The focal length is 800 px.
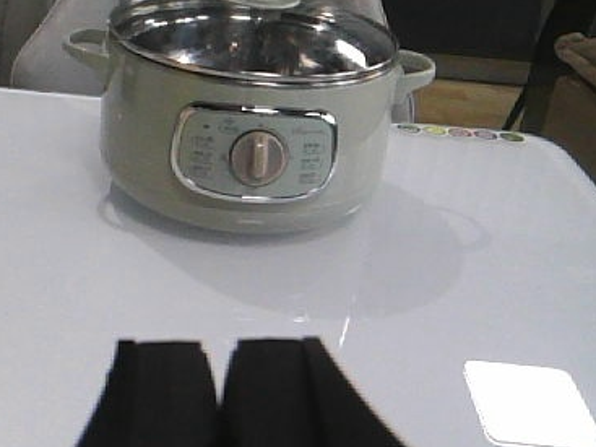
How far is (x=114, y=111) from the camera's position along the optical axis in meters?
0.61

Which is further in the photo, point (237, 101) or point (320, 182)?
point (320, 182)

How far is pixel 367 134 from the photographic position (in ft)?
2.02

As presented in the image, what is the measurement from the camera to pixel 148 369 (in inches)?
4.21

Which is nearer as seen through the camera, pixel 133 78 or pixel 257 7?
pixel 133 78

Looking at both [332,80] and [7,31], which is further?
[7,31]

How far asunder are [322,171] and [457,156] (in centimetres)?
28.5

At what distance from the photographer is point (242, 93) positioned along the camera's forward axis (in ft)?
1.81

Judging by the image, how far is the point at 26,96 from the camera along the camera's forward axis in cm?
83.6

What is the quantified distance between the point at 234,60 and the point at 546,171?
40.0cm

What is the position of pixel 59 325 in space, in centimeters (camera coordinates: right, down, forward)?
(-15.4, 6.7, 51.0)

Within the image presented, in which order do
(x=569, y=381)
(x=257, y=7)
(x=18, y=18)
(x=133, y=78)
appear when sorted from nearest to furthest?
(x=569, y=381) → (x=133, y=78) → (x=257, y=7) → (x=18, y=18)

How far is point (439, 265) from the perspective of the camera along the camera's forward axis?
64.4 centimetres

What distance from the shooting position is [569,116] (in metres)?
1.68

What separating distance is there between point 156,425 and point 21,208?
1.880 ft

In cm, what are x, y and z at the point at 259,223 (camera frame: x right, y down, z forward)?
(-2.9, 0.0, 60.3)

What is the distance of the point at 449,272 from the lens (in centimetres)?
63.6

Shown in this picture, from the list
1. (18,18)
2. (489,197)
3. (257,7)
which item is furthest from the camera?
(18,18)

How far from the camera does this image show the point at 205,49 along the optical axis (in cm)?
58.5

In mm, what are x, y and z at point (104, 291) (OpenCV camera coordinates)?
(-134, 48, 549)

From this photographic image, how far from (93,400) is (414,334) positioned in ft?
0.72

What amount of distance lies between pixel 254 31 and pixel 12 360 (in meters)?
0.30

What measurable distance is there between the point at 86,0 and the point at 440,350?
0.64 m
